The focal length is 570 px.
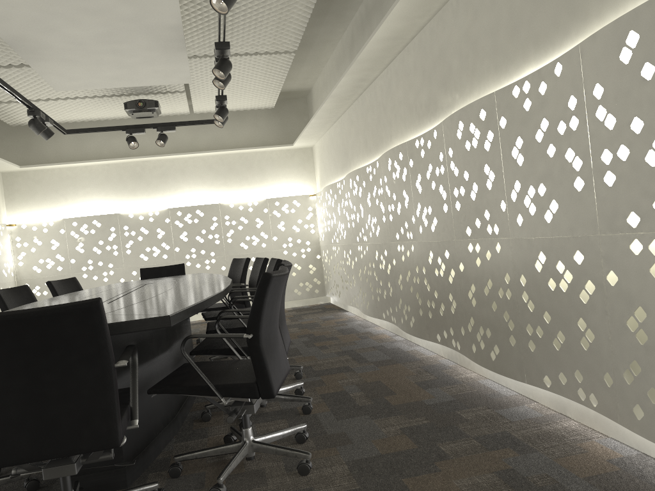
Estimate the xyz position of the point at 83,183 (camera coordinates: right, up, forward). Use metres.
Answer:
(-2.92, 0.74, 6.79)

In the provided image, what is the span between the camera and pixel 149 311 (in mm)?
2099

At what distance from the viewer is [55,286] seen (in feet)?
14.8

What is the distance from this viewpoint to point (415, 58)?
3543 mm

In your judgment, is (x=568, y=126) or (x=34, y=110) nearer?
(x=568, y=126)

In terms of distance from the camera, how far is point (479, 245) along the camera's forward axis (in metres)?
2.86

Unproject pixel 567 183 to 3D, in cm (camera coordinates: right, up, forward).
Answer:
(87, 23, 205)

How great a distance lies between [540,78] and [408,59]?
5.28 ft

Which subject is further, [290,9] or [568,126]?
[290,9]

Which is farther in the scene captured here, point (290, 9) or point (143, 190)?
point (143, 190)

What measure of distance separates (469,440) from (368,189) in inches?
109

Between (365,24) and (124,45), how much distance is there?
6.31 ft

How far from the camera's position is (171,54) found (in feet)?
12.2

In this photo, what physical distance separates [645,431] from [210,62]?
4386 mm

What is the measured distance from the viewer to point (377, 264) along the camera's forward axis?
4.66 metres

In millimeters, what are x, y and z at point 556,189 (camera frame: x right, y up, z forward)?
(856, 209, 2117)

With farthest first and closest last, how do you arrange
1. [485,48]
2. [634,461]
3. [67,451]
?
1. [485,48]
2. [634,461]
3. [67,451]

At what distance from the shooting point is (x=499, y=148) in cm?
251

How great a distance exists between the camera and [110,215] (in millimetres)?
6707

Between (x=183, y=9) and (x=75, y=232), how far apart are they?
373cm

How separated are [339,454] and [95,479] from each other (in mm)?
919

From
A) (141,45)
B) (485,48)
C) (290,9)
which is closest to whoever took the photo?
(485,48)

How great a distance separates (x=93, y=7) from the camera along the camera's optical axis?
2.90 metres
